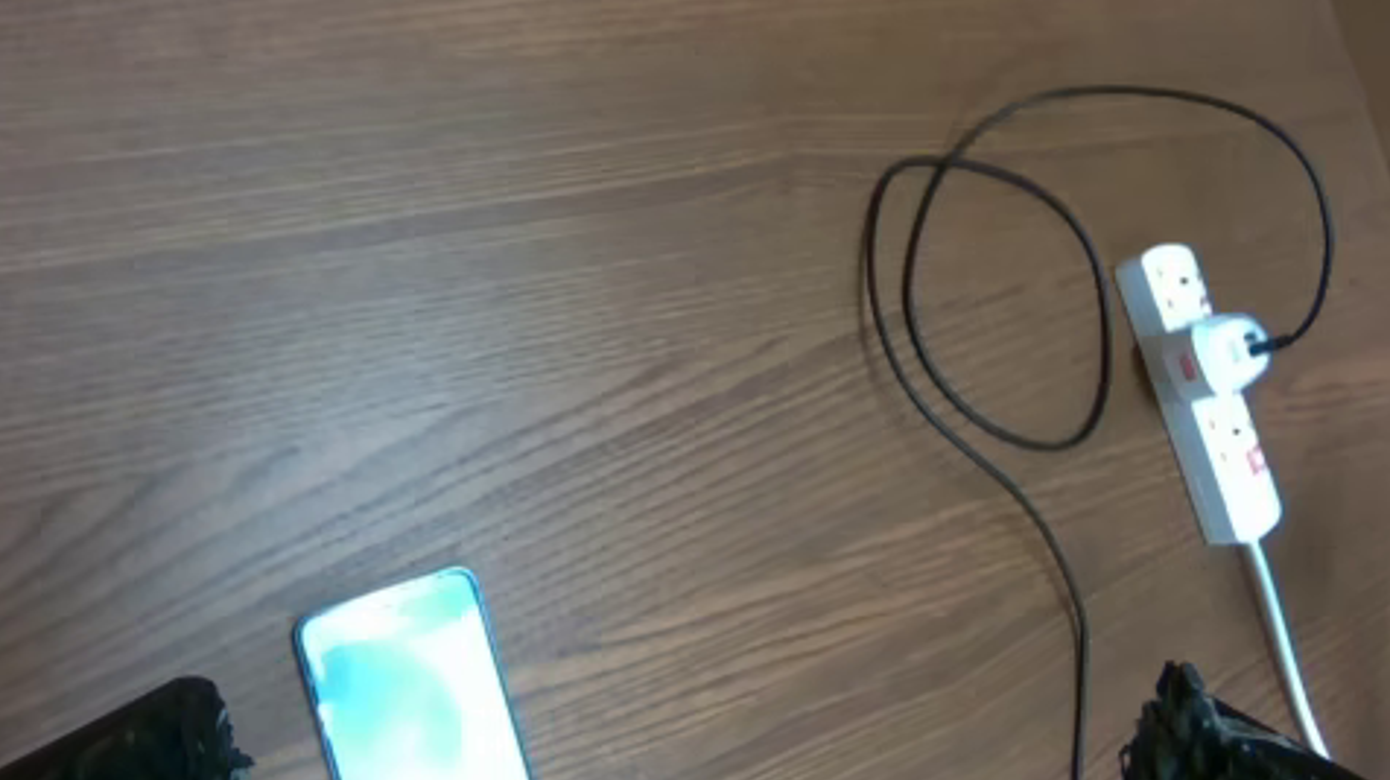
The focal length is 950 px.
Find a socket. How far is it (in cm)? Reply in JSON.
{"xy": [1157, 278], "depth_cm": 64.2}
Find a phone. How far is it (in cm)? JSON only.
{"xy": [433, 778], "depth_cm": 39.3}
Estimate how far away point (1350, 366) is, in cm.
77.9
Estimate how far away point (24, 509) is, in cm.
35.4
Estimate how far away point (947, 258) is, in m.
0.592
